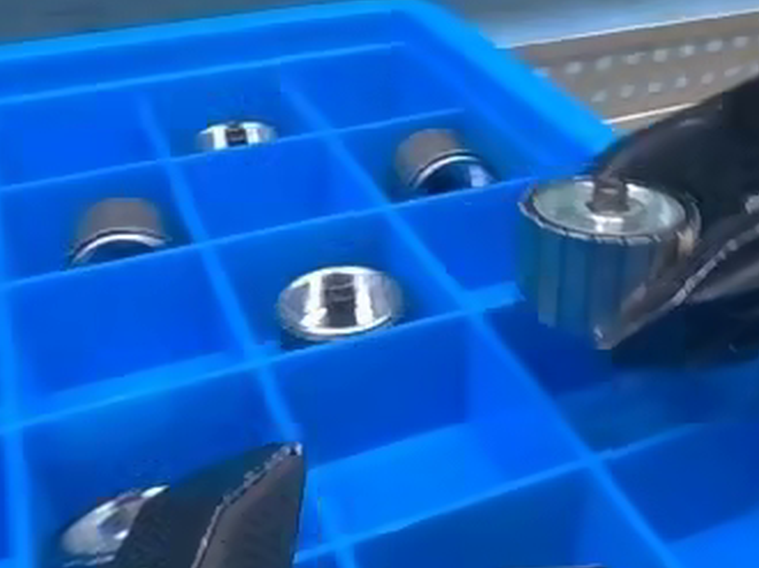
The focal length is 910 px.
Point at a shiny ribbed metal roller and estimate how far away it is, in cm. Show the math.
Location: (599, 238)
Edges: (517, 251), (671, 261)
Apparent size = √((671 - 517)² + (261 - 251)²) = 154 px
Physical size ≈ 3.1 cm
Distance from the camera = focal length · physical size / apparent size = 910 · 3.1 / 154 = 18.3 cm
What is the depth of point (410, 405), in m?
0.22
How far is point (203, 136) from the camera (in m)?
0.32
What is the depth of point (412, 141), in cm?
30.0
